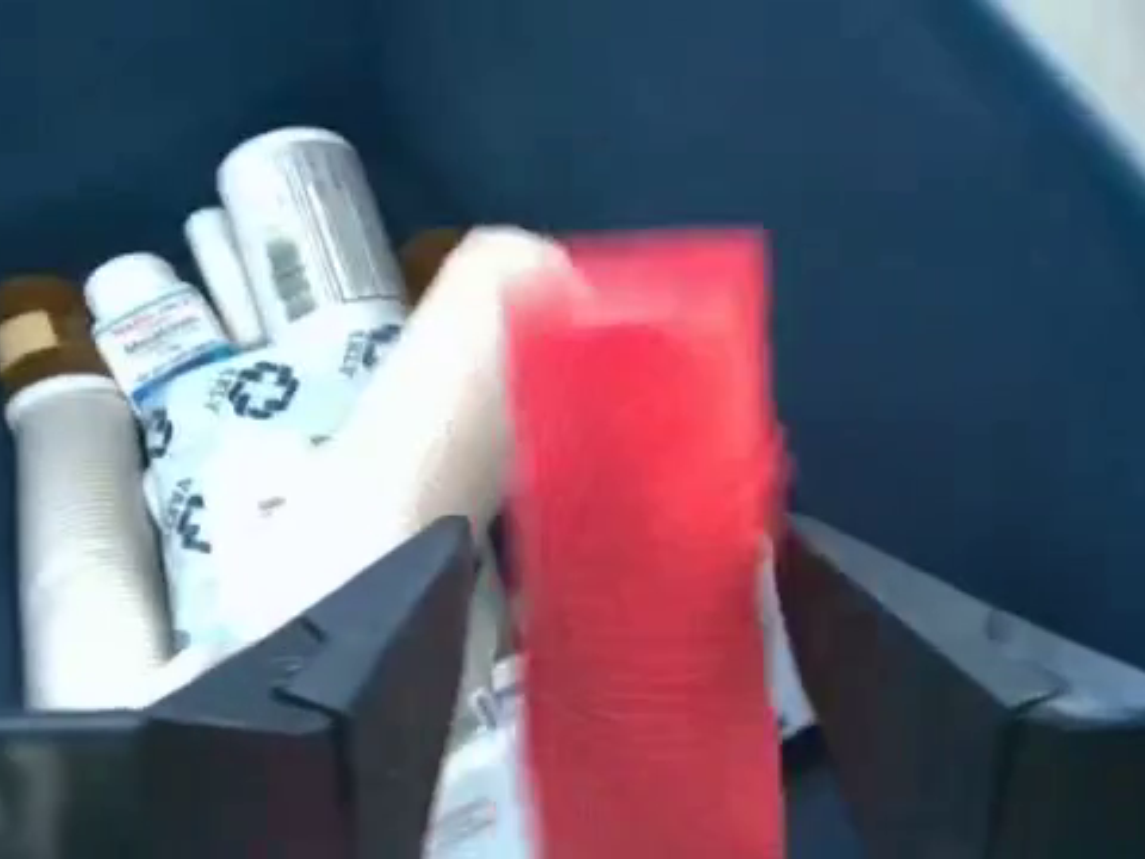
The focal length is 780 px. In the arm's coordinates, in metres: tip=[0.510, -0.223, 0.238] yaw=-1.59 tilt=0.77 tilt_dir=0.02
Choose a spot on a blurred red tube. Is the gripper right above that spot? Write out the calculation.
Blurred red tube: pixel (642, 573)
Spot straight below the gripper: (645, 562)
Gap right in the image ≈ -0.001 m
Gap up in the image ≈ -0.004 m
Image right, in the arm's axes = (cos(yaw), sin(yaw)) = (cos(-1.59), sin(-1.59)) = (-0.019, -1.000)
Image up, in the arm's axes = (-sin(yaw), cos(yaw)) = (1.000, -0.019)
Move = gap right × image right + gap up × image up = -0.001 × (-0.019, -1.000) + (-0.004) × (1.000, -0.019) = (-0.004, 0.001) m
Goal = tip + move = (0.510, -0.223) + (-0.004, 0.001) = (0.506, -0.222) m
Length of the move = √((-0.004)² + 0.001²) = 0.004 m
Lined up (within 0.02 m)? 0.004 < 0.02, so yes
